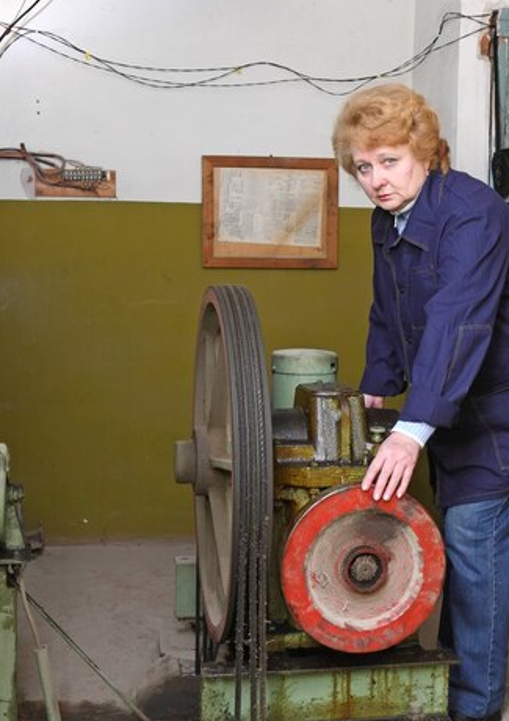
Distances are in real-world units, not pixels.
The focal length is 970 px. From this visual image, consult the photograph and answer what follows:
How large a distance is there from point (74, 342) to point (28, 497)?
69cm

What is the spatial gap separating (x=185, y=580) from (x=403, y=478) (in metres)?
1.04

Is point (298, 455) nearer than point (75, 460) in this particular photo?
Yes

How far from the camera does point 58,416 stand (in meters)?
4.12

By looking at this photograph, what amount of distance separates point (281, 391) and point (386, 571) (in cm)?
67

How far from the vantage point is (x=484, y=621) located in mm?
2462

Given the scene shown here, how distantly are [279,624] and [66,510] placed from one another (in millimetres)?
2052

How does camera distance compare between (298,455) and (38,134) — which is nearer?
(298,455)

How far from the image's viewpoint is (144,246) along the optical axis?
162 inches

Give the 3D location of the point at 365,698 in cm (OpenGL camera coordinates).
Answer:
(26, -79, -223)

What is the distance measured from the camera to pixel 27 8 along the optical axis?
3.93 m

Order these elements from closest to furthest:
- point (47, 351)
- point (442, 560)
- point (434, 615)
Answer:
point (442, 560) → point (434, 615) → point (47, 351)

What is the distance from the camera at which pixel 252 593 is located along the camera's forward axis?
199cm

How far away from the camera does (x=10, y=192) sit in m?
4.00

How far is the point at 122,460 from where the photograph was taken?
4189 mm

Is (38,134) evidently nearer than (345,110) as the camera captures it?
No

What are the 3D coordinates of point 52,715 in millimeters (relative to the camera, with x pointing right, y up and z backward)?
(-497, -872, -2372)

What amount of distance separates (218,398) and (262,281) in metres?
1.84

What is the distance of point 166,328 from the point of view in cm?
417

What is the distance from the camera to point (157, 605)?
3.48m

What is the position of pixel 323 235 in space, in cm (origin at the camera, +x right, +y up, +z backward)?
(30, 54, -422)

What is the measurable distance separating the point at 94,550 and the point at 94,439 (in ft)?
1.54

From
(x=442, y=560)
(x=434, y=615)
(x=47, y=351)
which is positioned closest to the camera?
(x=442, y=560)
